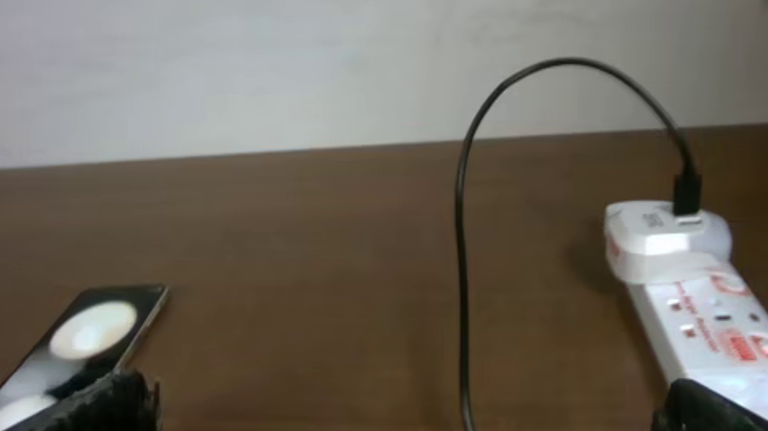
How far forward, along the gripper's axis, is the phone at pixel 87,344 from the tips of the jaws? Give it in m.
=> Around 0.217 m to go.
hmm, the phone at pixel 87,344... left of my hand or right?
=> Left, no doubt.
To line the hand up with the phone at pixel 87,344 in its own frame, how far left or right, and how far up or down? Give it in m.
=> Shift 0.221 m left and 0.166 m down.
